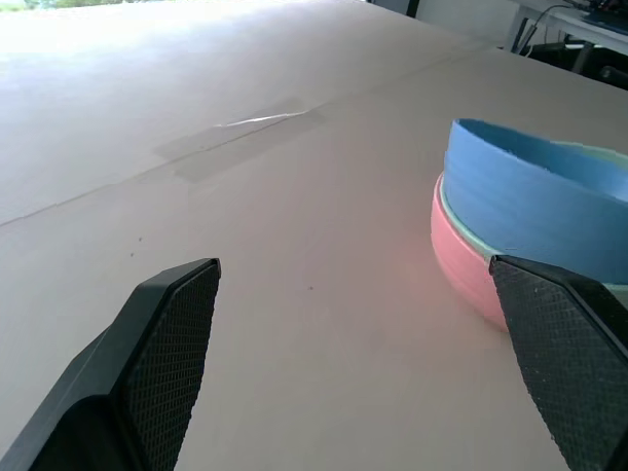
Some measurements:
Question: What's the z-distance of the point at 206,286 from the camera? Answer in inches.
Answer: about 3.7 in

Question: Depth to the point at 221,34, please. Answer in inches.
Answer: about 22.8 in

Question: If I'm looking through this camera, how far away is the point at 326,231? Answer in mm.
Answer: about 280 mm

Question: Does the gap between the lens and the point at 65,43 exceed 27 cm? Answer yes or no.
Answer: yes

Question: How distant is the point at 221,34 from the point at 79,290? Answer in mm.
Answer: about 480 mm

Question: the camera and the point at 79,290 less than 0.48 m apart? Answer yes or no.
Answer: yes

